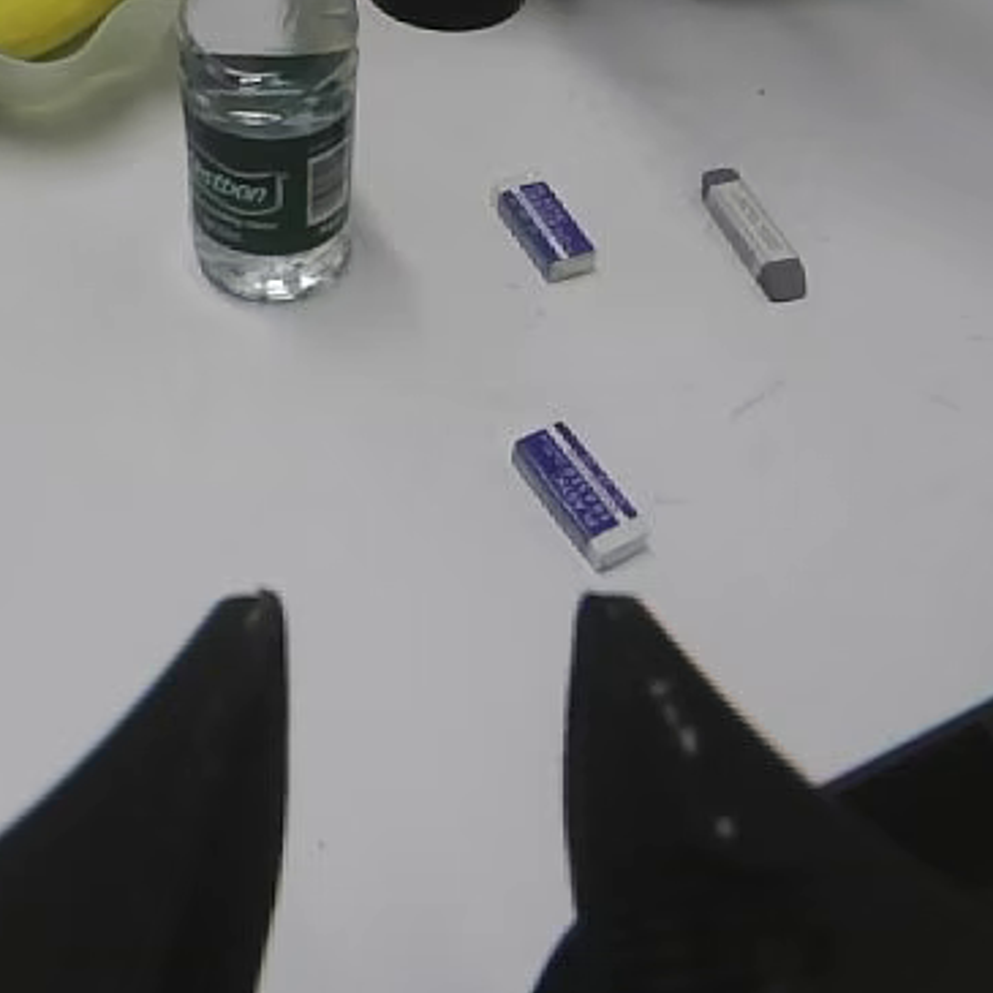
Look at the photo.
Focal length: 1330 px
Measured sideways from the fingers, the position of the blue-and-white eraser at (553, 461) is 4.7 cm right.
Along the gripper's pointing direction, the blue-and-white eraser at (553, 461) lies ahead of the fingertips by 28.7 cm.
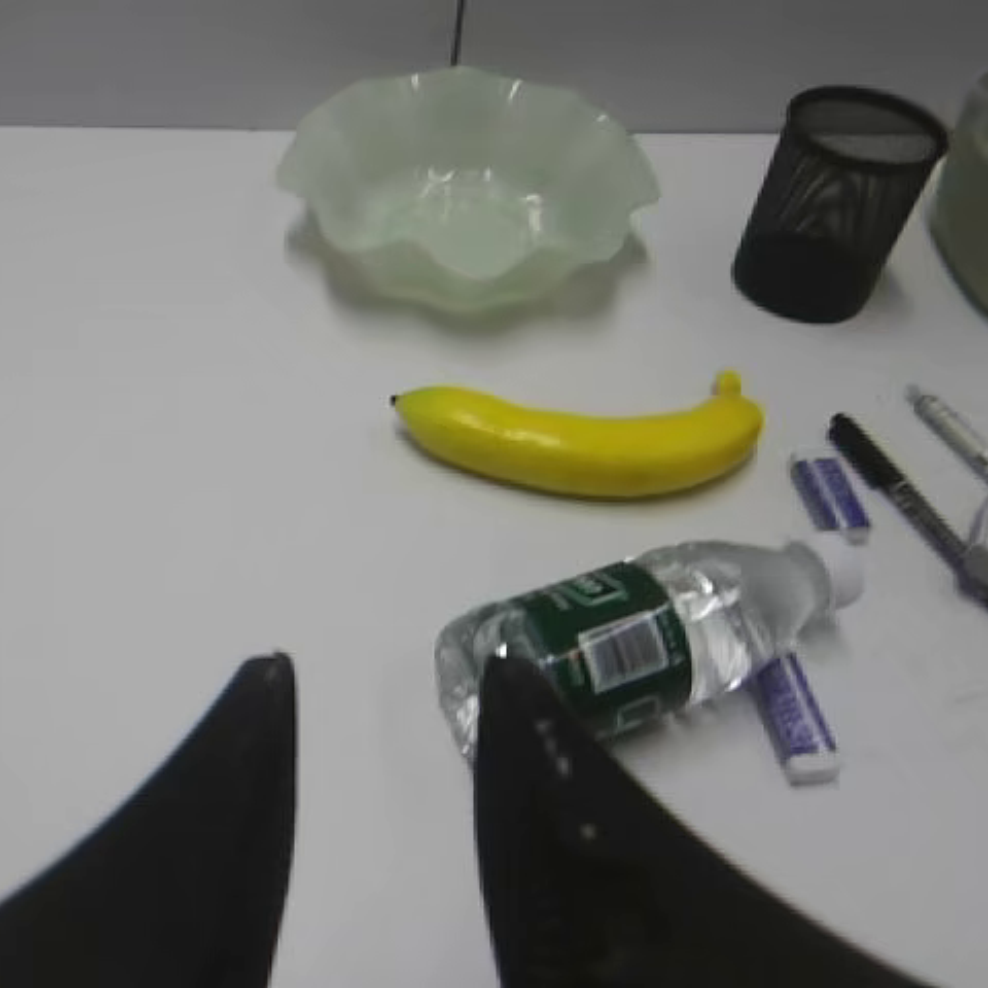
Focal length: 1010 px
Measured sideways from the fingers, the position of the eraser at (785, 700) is 16.2 cm right.
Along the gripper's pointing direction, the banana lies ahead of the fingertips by 33.4 cm.
